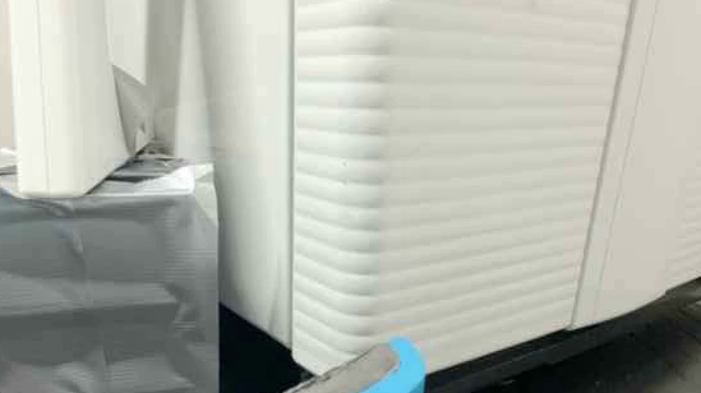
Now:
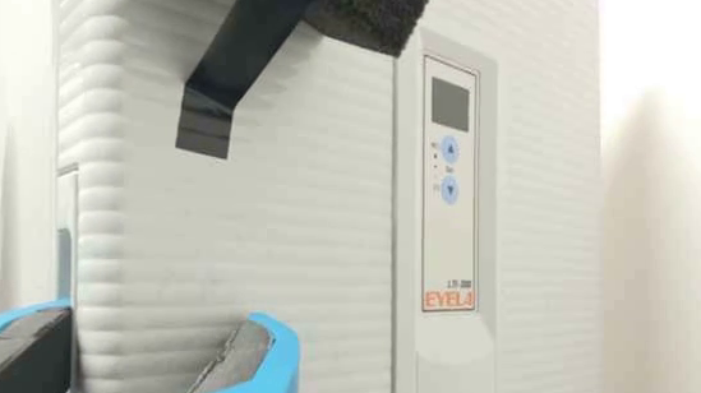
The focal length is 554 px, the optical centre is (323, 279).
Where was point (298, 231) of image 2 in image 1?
out of view
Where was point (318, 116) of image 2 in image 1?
out of view
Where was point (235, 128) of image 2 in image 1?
out of view
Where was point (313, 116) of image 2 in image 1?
out of view
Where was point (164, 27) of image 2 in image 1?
out of view
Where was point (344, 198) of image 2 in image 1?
out of view
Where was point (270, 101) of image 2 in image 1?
out of view
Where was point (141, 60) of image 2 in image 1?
out of view
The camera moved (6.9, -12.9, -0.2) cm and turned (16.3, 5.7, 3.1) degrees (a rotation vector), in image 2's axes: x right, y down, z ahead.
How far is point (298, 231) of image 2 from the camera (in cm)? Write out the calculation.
In image 1: out of view, so can't triangulate
Depth by eye ≈ 14.6 cm
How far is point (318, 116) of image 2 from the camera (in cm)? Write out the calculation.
In image 1: out of view, so can't triangulate
Depth by eye ≈ 15.0 cm
